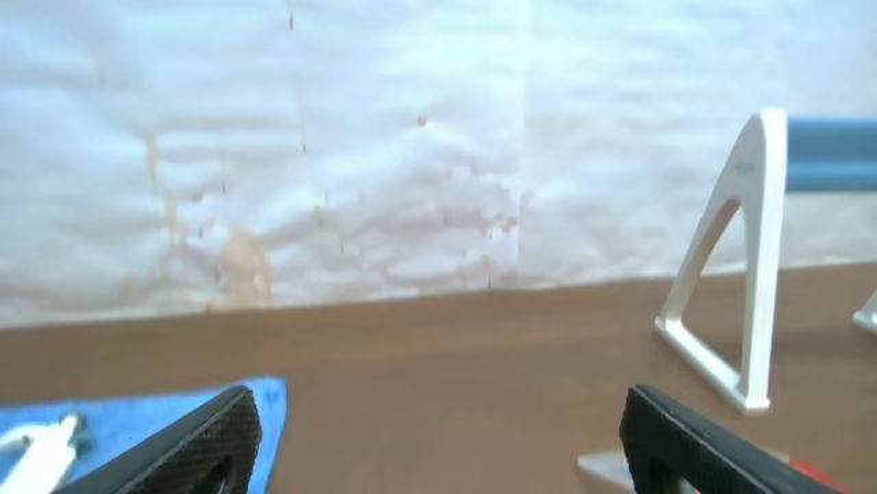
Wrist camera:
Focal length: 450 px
lateral correction for the pipette @ [34, 446]: Left
approach-axis distance from the gripper tips to the pipette @ [34, 446]: 15.5 centimeters
Hand cam up/down from the gripper's centerline for the pipette @ [34, 446]: Down
